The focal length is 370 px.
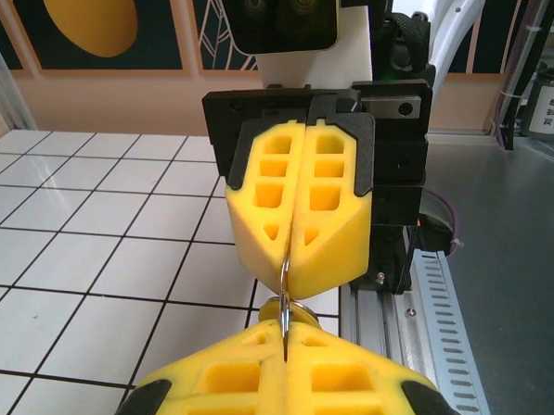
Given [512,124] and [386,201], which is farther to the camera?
[512,124]

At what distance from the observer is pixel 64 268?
47.0 cm

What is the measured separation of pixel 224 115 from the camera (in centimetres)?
16.6

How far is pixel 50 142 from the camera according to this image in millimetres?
737

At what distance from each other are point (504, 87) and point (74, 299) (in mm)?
751

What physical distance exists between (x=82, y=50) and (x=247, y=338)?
32.48 inches

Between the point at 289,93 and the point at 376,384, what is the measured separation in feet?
0.41

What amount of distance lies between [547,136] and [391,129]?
2.159 ft

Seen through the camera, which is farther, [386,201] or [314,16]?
[386,201]

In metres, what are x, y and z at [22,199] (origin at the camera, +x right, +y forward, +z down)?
(-0.411, 0.588, -0.013)

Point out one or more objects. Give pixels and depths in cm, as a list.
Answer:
- keys (284, 302): 10.4 cm

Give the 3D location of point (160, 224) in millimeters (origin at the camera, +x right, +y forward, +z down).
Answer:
(-169, 530, 25)

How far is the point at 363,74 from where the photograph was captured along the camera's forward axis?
165 millimetres

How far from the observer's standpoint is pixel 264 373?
0.07 metres

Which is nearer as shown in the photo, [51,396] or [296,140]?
[296,140]

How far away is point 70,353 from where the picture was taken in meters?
0.38

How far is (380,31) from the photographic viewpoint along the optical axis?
21.9 cm

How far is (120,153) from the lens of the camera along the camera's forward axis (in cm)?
69.1
